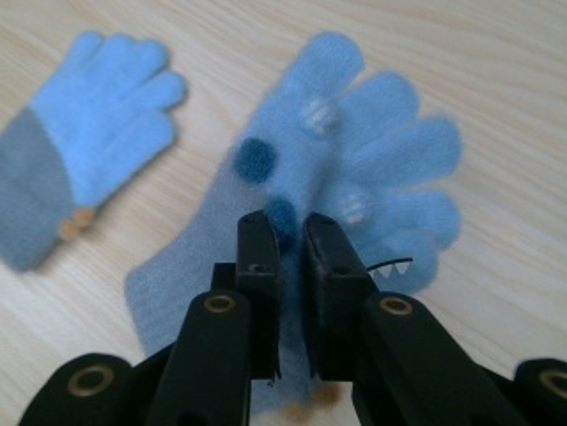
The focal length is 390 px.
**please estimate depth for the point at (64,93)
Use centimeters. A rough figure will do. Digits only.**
19

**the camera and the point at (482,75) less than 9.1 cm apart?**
no

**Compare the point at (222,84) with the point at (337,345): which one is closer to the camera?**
point at (337,345)

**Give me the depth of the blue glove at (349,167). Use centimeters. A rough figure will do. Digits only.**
10

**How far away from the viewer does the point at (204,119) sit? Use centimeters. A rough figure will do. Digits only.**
20

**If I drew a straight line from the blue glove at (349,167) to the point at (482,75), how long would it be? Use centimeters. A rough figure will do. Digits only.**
15

